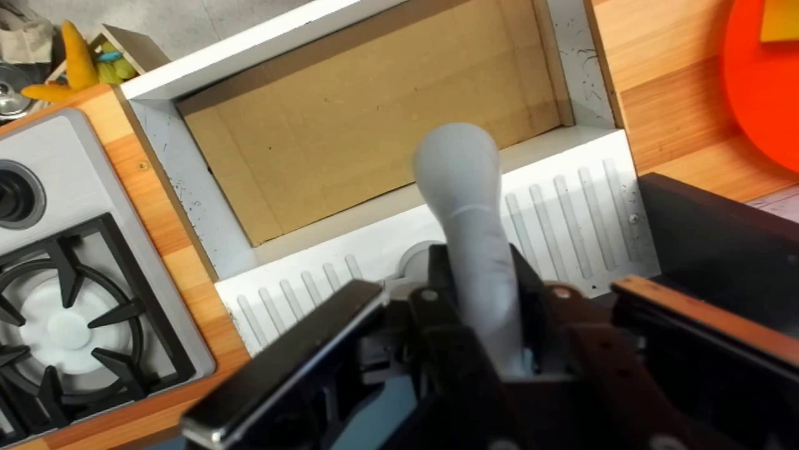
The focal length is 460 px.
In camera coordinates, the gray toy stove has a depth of 12.9 inches.
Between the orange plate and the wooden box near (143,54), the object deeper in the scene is the wooden box.
